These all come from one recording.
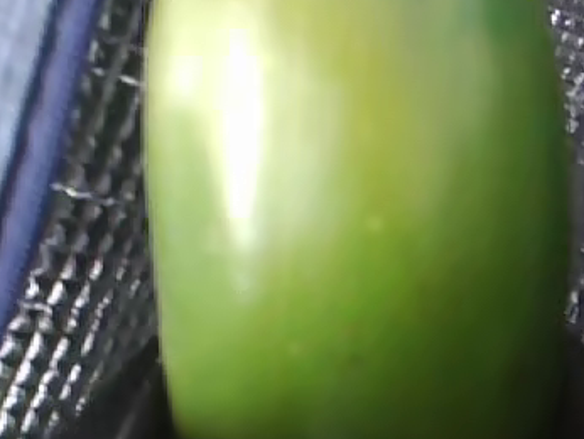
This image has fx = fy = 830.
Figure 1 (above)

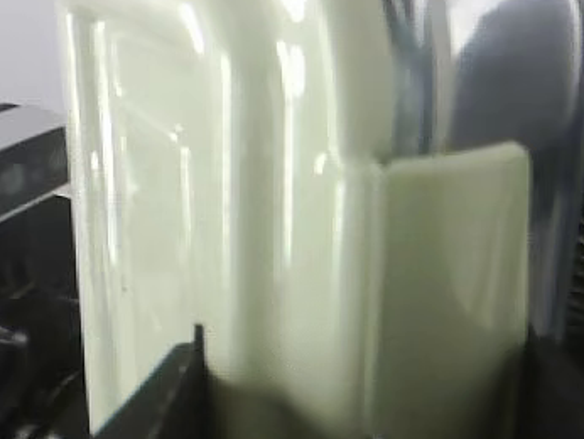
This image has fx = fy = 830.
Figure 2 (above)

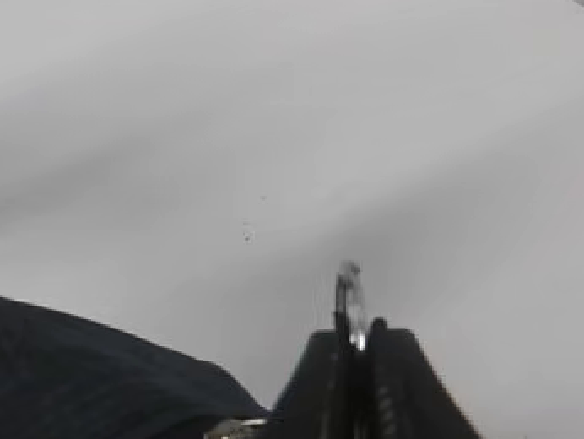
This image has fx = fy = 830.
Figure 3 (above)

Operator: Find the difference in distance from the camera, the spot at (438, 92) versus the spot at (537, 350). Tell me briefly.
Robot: Around 11.7 cm, I think.
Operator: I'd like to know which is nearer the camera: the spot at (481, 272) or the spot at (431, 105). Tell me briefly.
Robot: The spot at (481, 272).
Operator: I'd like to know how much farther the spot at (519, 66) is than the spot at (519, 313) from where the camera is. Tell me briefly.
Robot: 9.9 cm more distance.
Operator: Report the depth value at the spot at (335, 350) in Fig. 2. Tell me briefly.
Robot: About 9.0 cm.
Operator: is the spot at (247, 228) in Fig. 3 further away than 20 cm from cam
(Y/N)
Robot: Y.
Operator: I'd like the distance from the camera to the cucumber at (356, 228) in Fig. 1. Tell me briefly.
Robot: It's about 7.5 cm away.
